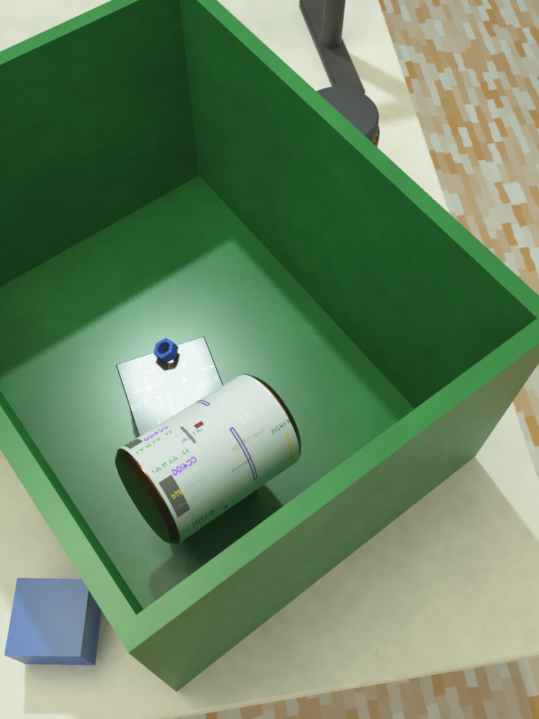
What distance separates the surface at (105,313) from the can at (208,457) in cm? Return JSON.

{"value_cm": 25.9}

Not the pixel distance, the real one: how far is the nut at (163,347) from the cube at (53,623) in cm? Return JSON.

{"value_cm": 21.7}

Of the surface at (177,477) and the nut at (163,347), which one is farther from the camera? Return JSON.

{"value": "nut at (163,347)"}

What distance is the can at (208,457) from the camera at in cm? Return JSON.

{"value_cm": 48.7}

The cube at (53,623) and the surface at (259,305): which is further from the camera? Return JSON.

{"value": "surface at (259,305)"}

